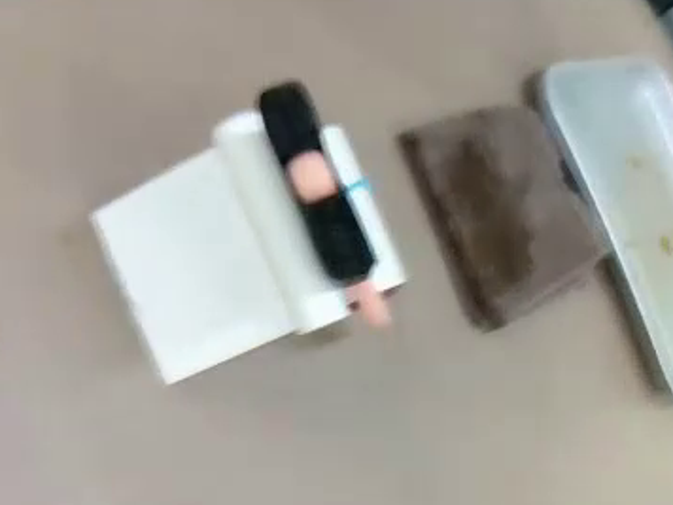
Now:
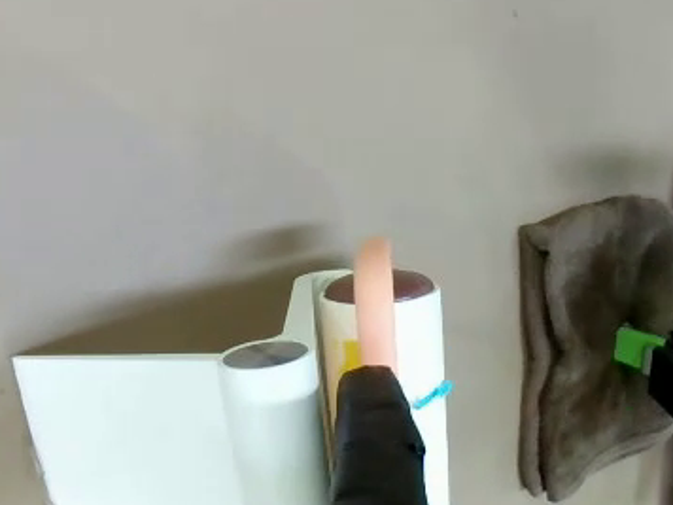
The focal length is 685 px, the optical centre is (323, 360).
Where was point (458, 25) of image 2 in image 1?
[319, 18]
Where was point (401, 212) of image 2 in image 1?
hidden
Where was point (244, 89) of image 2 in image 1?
[199, 67]
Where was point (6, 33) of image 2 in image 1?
[59, 49]
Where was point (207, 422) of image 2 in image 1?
[217, 186]
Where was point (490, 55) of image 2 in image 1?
[347, 32]
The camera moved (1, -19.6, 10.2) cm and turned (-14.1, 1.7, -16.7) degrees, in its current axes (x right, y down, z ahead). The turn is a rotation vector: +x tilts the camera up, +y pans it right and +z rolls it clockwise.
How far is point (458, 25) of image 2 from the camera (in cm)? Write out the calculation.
In image 1: (319, 18)
Lens distortion: too large to triangulate
Estimated depth ≈ 29.6 cm
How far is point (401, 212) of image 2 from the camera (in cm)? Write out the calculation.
In image 1: hidden, so can't triangulate
Estimated depth ≈ 29.9 cm
